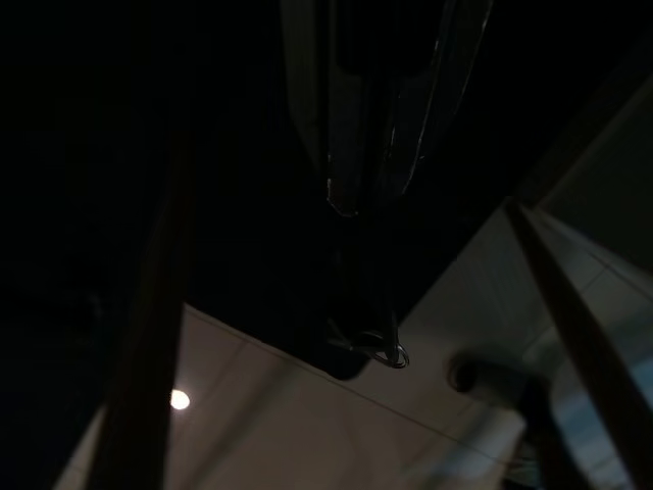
What's the distance to the point at <538, 241> from the camera position? Reply in plain English. The camera sees the point at <538, 241> at a depth of 733 millimeters.
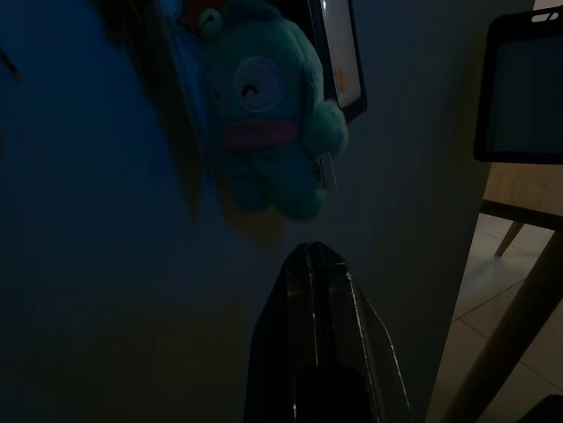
What's the distance to the teal plush charm @ <265, 131> from the camera position? Reply in plain English. The camera sees the teal plush charm @ <265, 131> at a depth of 167 millimeters.
